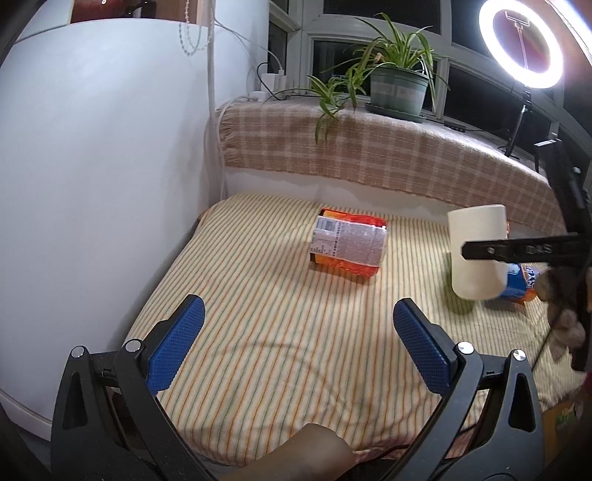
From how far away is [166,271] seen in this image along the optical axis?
38.0cm

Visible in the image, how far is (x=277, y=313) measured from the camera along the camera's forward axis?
0.266m

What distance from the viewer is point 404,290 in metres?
0.297

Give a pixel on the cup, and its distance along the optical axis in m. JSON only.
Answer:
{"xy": [479, 277], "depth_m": 0.175}

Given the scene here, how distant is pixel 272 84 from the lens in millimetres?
527

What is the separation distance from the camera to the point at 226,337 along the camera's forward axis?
0.234 m

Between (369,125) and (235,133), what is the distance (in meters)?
0.268

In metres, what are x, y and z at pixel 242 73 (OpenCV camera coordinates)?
(-0.139, -0.413, 0.469)

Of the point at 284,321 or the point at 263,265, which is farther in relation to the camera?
the point at 263,265

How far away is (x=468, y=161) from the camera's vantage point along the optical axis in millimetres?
334

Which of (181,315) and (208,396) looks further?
(208,396)

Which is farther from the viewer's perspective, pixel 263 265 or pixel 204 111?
pixel 204 111

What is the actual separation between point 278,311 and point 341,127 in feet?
1.071

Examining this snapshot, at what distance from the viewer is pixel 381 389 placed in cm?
18.5

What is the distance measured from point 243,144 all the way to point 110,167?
0.919 ft

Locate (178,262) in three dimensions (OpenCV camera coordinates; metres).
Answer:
(-0.189, 0.045, 0.328)

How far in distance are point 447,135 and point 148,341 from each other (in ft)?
1.668

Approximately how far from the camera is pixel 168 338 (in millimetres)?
71
